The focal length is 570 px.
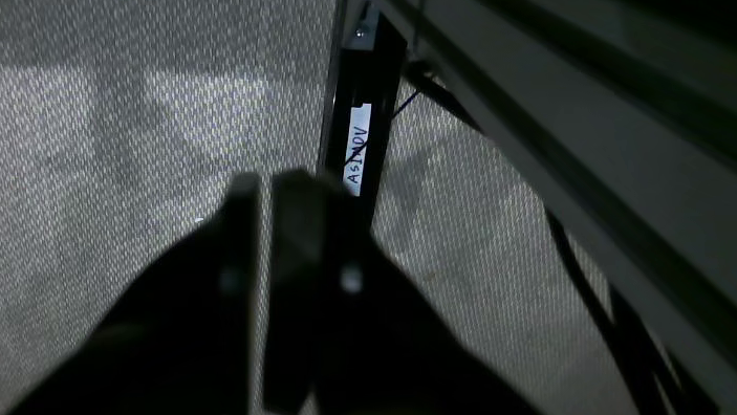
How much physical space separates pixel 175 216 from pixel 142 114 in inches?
4.48

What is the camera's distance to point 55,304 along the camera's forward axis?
1.978 ft

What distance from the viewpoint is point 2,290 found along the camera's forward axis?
58.6 centimetres

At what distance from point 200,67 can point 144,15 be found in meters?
0.062

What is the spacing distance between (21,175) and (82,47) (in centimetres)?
15.3

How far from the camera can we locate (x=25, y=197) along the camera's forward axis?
1.752 ft

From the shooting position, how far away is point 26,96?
1.572 feet

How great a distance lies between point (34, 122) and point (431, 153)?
400 millimetres

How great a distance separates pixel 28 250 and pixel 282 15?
0.366 metres

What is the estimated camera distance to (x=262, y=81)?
1.675ft

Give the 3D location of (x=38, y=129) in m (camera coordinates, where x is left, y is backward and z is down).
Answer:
(0.307, -0.499, -0.074)

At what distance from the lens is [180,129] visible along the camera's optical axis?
52.4 cm

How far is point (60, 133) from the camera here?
0.504 meters

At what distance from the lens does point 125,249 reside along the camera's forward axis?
58.3 cm

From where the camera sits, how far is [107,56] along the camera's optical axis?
473 mm

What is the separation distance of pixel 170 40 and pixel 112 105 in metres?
0.085

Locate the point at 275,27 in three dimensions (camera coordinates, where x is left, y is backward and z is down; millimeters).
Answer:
(80, -484, -150)

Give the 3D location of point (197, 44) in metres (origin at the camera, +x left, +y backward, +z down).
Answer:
(0.146, -0.481, -0.138)
